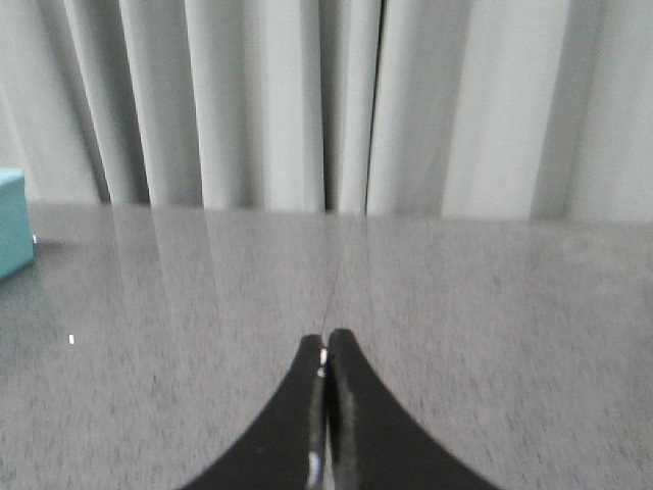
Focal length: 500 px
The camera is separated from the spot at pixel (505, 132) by 66.6cm.
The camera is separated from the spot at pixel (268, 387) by 37.5cm.
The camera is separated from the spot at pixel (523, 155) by 66.9cm.
